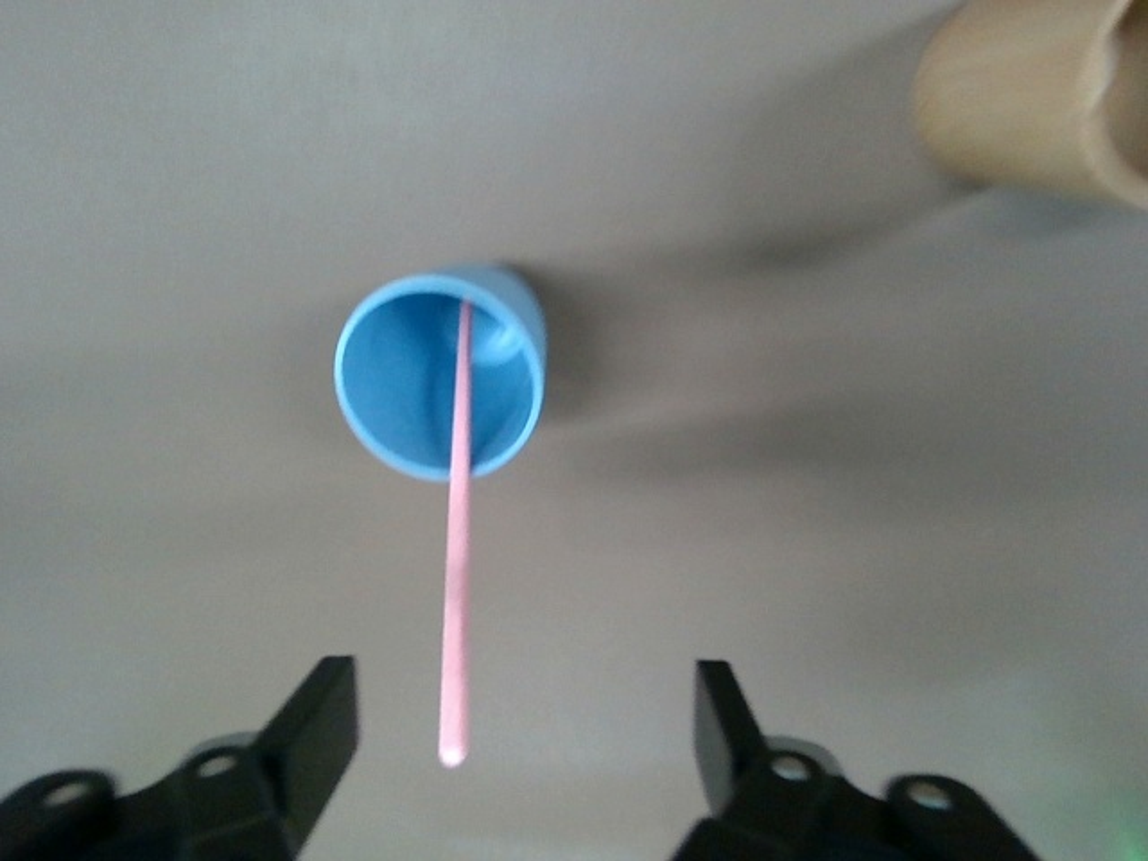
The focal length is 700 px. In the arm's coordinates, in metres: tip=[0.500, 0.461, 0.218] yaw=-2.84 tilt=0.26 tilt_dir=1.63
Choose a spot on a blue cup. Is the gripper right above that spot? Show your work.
Blue cup: pixel (399, 386)
Going straight down, the gripper lands at: (579, 398)
Offset right in the image ≈ -0.075 m
Offset up in the image ≈ 0.026 m
Image right, in the arm's axes = (cos(yaw), sin(yaw)) = (cos(-2.84), sin(-2.84)) = (-0.955, -0.297)
Image up, in the arm's axes = (-sin(yaw), cos(yaw)) = (0.297, -0.955)
Move = offset right × image right + offset up × image up = -0.075 × (-0.955, -0.297) + 0.026 × (0.297, -0.955) = (0.079, -0.003) m
New position = tip + move = (0.500, 0.461) + (0.079, -0.003) = (0.579, 0.458) m
Length of the move = √(0.079² + (-0.003)²) = 0.079 m
Lined up (within 0.02 m)? 0.079 ≥ 0.02, so no
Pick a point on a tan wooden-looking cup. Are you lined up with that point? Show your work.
Tan wooden-looking cup: pixel (1041, 92)
Going straight down, the gripper lands at: (579, 398)
Offset right in the image ≈ 0.148 m
Offset up in the image ≈ 0.136 m
Image right, in the arm's axes = (cos(yaw), sin(yaw)) = (cos(-2.84), sin(-2.84)) = (-0.955, -0.297)
Image up, in the arm's axes = (-sin(yaw), cos(yaw)) = (0.297, -0.955)
Move = offset right × image right + offset up × image up = 0.148 × (-0.955, -0.297) + 0.136 × (0.297, -0.955) = (-0.101, -0.174) m
New position = tip + move = (0.500, 0.461) + (-0.101, -0.174) = (0.399, 0.287) m
Length of the move = √((-0.101)² + (-0.174)²) = 0.201 m
Lined up (within 0.02 m)? 0.201 ≥ 0.02, so no
